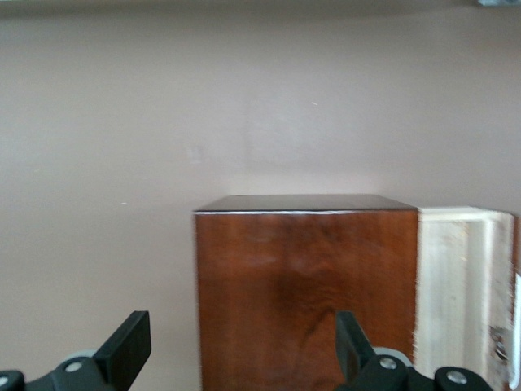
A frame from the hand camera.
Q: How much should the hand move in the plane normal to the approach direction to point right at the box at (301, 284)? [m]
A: Right 0.055 m / down 0.055 m.
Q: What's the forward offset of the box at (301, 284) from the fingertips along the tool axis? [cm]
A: 20.0 cm.
